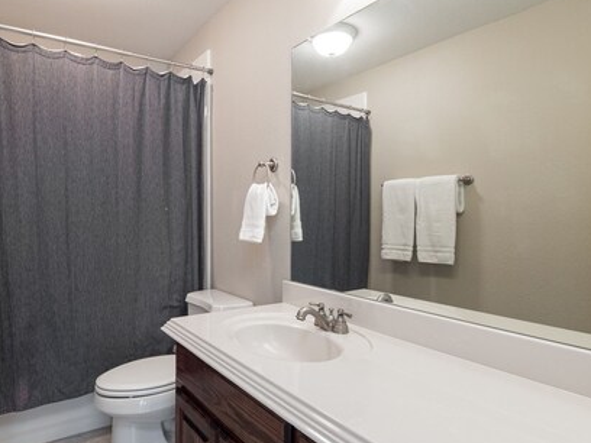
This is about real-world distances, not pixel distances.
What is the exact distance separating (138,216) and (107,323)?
23.3 inches

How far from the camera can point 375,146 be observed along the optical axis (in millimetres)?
1349

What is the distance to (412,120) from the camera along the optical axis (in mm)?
1235

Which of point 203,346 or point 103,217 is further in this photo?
point 103,217

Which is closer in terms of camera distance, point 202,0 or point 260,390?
point 260,390

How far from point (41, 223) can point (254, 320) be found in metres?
1.23

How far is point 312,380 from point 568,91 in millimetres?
884

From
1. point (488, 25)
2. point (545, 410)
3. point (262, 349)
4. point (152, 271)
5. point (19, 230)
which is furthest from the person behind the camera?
point (152, 271)

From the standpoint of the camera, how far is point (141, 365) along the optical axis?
72.0 inches

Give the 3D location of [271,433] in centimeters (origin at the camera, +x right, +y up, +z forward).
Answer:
(-6, -47, 83)

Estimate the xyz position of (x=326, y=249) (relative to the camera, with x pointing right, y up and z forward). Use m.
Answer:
(0.12, -0.12, 1.53)

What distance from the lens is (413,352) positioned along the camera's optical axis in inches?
41.8

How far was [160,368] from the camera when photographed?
1.80 meters

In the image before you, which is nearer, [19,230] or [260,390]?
[260,390]

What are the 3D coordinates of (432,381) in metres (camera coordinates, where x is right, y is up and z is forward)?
(0.30, -0.36, 0.86)

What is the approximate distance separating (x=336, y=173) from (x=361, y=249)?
33 cm

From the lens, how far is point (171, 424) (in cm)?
191

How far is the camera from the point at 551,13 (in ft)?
3.08

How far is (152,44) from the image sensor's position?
104 inches

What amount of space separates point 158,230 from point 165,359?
0.70 meters

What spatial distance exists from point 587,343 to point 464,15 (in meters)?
0.90

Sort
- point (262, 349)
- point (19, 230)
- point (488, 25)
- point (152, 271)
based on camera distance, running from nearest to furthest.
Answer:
point (488, 25)
point (262, 349)
point (19, 230)
point (152, 271)

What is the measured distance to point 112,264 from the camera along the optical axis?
1.97 m
